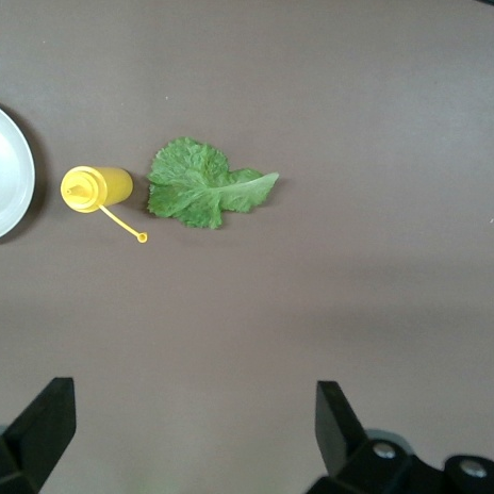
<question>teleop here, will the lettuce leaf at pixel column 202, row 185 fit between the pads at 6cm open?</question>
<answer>no</answer>
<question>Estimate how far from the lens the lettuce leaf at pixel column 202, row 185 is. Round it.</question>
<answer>54cm</answer>
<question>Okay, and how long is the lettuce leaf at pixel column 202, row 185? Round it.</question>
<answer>15cm</answer>
